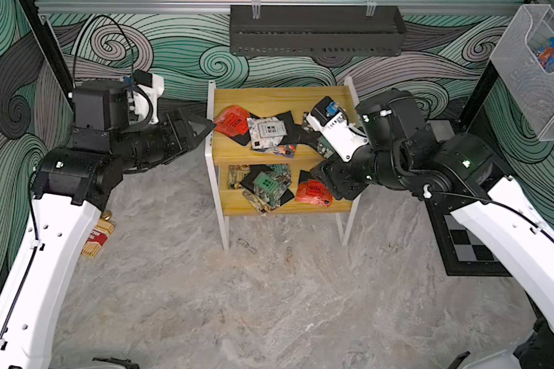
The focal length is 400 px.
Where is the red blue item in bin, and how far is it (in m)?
(547, 55), 0.853 m
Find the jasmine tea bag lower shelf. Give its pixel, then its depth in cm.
(266, 187), 86.4 cm
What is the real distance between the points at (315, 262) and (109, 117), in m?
0.62
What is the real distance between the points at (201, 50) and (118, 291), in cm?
64.7
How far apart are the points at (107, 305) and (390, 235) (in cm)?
68.0
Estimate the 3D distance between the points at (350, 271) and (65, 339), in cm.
63.5
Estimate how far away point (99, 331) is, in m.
0.83
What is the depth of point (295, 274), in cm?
92.3
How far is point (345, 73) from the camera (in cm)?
115.5
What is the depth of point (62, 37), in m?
1.06
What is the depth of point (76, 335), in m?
0.84
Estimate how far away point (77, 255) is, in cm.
45.6
